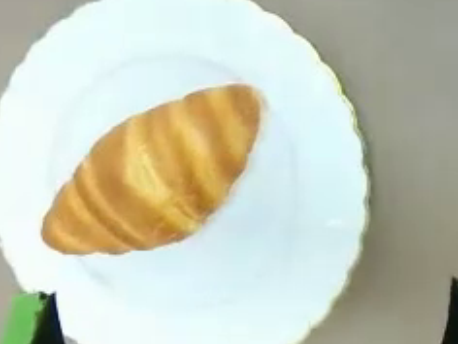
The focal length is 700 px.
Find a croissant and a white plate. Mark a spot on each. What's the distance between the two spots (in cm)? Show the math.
Croissant: pixel (160, 172), depth ≈ 34.7 cm
White plate: pixel (214, 304), depth ≈ 38.5 cm
Offset across the image ≈ 8.3 cm
Depth offset = 38.5 - 34.7 = 3.8 cm
Straight-line distance = sqrt(offset across the image^2 + depth offset^2) = sqrt(8.3^2 + 3.8^2) = 9.1 cm
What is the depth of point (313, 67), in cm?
35.9
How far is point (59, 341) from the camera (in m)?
0.13
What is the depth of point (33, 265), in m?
0.41
